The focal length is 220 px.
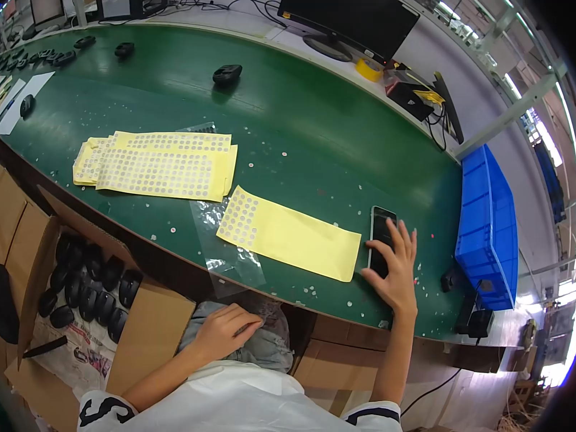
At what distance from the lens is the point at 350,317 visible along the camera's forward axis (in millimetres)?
369

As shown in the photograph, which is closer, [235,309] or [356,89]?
[235,309]

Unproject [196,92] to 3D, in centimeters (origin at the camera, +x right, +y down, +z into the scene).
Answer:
(-21.1, -30.1, 43.9)

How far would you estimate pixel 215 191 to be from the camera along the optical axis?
0.361 metres

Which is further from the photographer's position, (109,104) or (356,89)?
(356,89)

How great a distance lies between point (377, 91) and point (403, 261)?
63.0 cm

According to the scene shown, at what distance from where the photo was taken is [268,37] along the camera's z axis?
606 mm

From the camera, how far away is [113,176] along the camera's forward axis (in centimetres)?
29.8

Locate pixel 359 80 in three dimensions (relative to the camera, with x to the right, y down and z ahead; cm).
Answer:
(27.9, -50.0, 67.6)

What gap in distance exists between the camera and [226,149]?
39.2 cm

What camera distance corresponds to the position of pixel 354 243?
401 mm

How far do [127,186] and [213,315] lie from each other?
281 millimetres

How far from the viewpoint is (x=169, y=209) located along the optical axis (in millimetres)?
330

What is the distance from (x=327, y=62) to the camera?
658 millimetres

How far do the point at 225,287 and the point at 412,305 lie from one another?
0.357m

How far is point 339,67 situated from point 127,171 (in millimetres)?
760

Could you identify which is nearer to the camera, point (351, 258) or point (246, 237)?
point (246, 237)

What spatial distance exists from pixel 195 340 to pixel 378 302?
364mm

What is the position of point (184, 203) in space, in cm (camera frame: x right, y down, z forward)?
(-17.3, -2.1, 34.3)

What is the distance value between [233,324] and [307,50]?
0.878m

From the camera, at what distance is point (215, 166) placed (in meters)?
0.373
